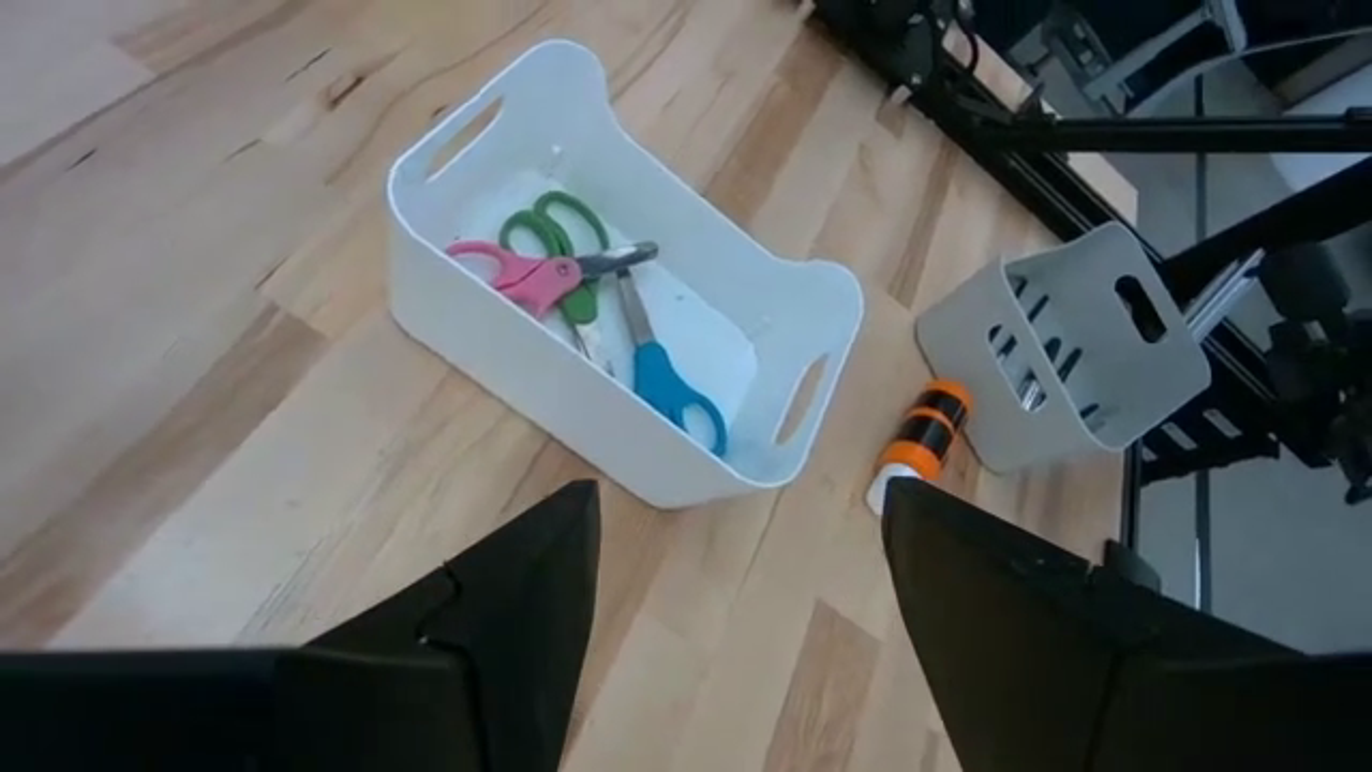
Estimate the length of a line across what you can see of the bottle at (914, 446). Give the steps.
True span ≈ 3.0 cm
Opposite edges: (897, 436), (943, 465)
Span in the image = √((943 − 897)² + (465 − 436)²) = 54 px
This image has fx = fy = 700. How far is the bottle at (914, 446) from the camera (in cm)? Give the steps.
Depth = focal length × true span / span in the image = 700 × 3.0 / 54 = 38.9 cm
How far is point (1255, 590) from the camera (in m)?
2.22
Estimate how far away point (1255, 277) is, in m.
0.59
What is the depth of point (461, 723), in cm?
5.5
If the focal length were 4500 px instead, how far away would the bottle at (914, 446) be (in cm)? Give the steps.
Depth = focal length × true span / span in the image = 4500 × 3.0 / 54 = 250.0 cm
